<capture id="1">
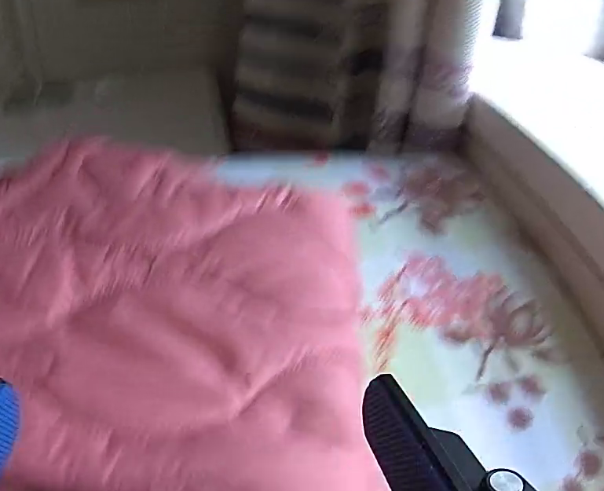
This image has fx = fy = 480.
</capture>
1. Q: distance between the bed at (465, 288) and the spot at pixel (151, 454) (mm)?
~228 mm
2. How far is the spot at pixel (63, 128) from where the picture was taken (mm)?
~776 mm
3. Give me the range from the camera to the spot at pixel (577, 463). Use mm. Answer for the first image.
~217 mm
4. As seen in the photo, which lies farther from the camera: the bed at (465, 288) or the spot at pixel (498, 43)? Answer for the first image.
The spot at pixel (498, 43)
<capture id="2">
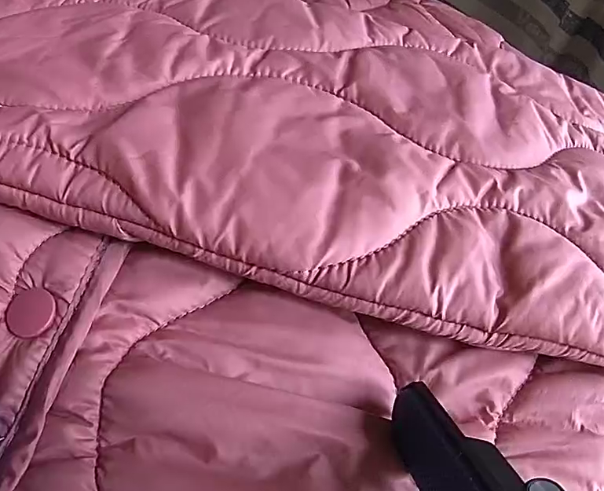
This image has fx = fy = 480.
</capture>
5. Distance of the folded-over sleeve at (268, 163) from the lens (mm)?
~130 mm
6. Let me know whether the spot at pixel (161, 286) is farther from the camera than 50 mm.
Yep
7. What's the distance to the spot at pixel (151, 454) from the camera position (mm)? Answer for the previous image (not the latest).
~161 mm
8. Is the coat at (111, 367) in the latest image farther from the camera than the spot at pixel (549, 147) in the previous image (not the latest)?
Nope
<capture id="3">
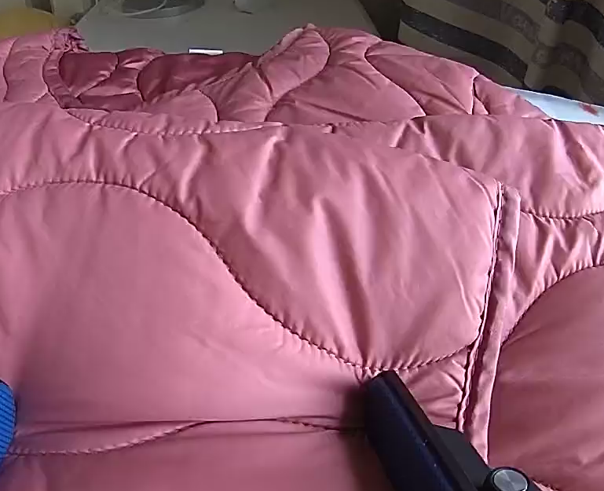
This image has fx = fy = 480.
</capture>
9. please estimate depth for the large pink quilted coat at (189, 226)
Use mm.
~115 mm
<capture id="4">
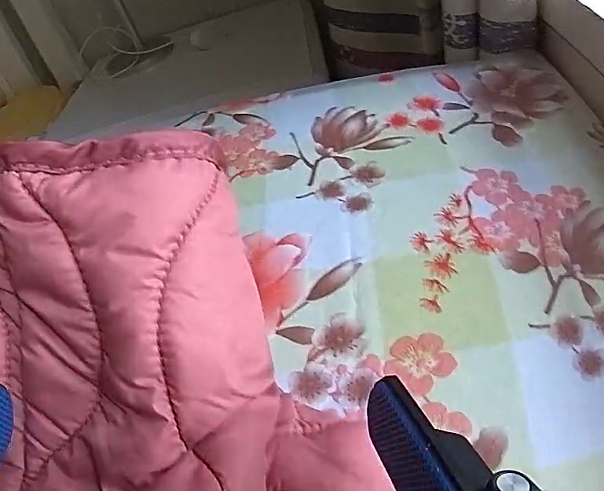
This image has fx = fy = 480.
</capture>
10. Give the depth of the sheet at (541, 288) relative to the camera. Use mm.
~209 mm
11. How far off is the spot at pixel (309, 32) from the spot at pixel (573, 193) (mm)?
~676 mm
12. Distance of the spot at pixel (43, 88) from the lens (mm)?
~976 mm
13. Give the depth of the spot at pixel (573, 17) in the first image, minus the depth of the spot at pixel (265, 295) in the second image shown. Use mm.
457 mm
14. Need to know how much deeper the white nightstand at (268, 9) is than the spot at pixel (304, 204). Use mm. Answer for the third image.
~632 mm
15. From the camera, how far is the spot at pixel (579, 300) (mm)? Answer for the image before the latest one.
~120 mm
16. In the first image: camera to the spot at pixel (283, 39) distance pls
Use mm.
~710 mm
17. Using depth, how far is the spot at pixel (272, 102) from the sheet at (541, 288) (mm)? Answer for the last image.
~248 mm
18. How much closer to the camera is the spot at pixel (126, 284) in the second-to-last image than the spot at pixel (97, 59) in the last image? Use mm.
899 mm
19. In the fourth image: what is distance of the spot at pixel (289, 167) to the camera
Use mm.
~308 mm
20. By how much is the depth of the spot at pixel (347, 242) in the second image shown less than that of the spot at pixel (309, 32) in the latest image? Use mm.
683 mm
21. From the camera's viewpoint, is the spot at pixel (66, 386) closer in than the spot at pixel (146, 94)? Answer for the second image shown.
Yep
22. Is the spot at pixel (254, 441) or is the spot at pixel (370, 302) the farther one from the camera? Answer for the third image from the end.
The spot at pixel (370, 302)
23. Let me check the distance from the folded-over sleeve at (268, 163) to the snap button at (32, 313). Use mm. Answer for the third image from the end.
~73 mm
